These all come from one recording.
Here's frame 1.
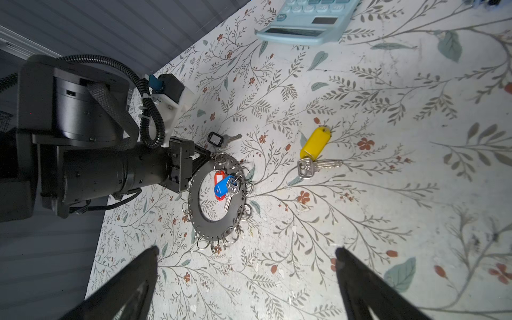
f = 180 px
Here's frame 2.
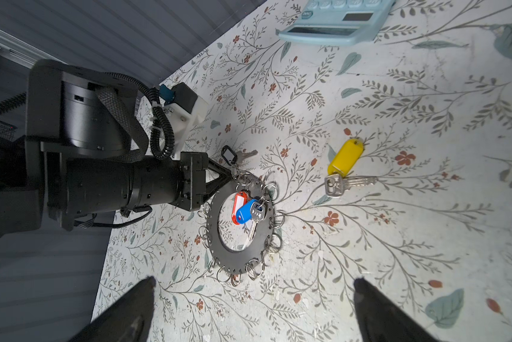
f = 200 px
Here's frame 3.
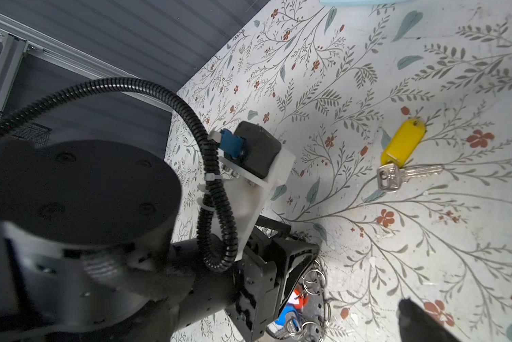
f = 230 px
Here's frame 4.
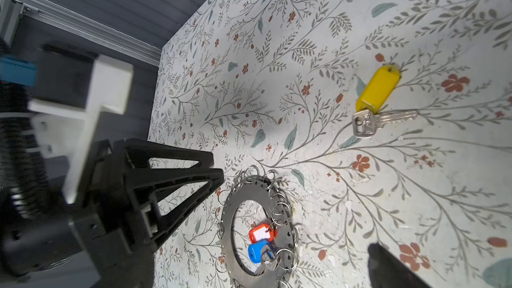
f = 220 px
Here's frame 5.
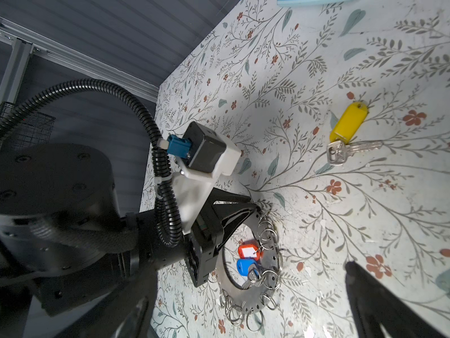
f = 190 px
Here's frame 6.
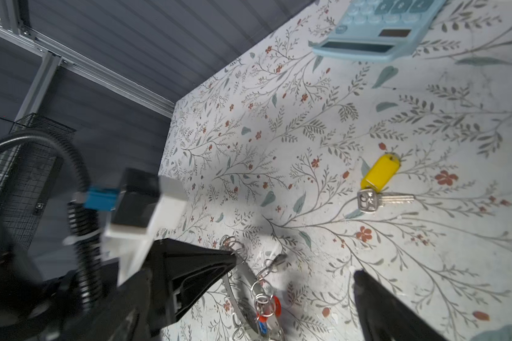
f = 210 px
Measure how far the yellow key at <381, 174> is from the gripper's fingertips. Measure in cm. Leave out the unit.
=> 20.2
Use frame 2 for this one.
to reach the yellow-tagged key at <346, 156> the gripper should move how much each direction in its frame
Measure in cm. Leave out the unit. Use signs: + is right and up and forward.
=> [+10.7, +0.3, +15.0]
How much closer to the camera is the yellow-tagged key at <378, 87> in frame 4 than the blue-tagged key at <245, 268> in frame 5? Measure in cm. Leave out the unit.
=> 7.4
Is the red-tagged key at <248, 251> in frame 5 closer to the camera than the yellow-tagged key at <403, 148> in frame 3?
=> Nope.
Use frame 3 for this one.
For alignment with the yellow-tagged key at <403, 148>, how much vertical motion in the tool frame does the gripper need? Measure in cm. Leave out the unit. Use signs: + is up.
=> +1.9
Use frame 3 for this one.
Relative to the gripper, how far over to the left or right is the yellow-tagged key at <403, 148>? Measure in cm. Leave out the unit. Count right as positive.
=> +11.0
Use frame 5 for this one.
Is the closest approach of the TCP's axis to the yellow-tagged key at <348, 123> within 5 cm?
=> Nope.
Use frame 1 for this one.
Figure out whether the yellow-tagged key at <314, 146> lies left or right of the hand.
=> right
